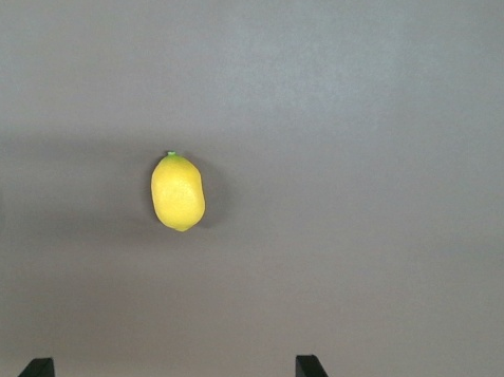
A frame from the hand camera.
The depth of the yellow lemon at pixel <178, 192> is 45.6cm.
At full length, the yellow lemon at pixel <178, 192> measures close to 9.6cm.
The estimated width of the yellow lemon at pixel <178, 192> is 6.0cm.
